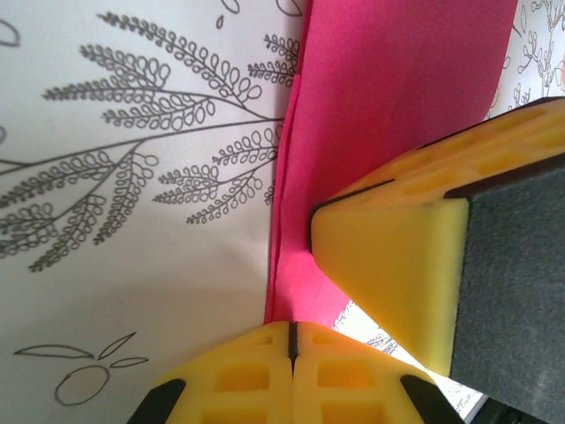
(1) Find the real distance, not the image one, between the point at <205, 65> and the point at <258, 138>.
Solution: 1.8 cm
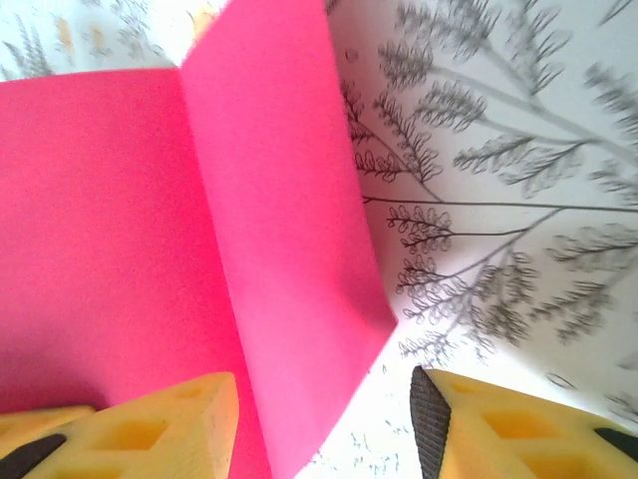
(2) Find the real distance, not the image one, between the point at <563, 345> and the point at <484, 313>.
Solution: 1.9 cm
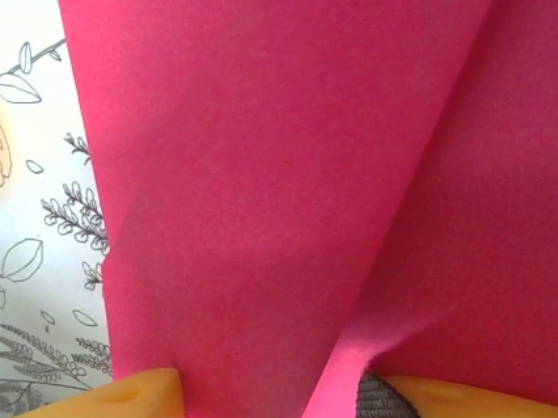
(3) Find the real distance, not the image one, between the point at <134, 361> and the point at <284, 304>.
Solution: 4.0 cm
